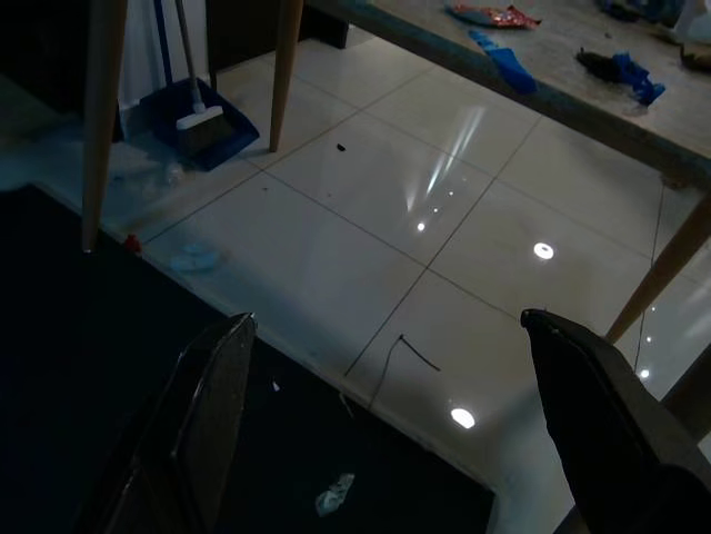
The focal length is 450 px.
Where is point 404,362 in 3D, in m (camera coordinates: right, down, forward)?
(0.101, 0.211, 0.957)

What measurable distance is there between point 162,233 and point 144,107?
419 millimetres

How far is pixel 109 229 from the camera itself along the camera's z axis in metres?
1.053

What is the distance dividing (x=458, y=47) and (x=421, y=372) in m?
0.732

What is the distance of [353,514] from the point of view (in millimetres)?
740

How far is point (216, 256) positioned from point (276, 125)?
0.439m

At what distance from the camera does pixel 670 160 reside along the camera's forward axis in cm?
29.8

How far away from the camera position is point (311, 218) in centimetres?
119.9

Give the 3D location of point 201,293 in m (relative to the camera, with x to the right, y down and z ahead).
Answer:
(-0.336, 0.067, 0.979)

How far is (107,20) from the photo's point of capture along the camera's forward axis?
65.0 cm

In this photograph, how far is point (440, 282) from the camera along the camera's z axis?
112.8cm

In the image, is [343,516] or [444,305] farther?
[444,305]

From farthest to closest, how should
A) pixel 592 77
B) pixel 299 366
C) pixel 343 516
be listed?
pixel 299 366 > pixel 343 516 > pixel 592 77

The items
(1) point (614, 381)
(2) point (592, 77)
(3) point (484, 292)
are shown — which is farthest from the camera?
(3) point (484, 292)

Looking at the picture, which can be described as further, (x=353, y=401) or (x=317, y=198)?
(x=317, y=198)

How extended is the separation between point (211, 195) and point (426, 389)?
0.733 metres

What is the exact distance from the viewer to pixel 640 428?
0.069 metres

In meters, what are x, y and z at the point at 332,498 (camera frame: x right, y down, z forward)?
(-0.041, 0.393, 0.751)

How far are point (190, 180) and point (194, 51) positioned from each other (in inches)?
16.01

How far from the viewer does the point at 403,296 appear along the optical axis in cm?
107.7

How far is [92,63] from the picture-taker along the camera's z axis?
2.295 ft

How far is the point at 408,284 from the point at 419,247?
0.138 m

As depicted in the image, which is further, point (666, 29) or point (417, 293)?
point (417, 293)
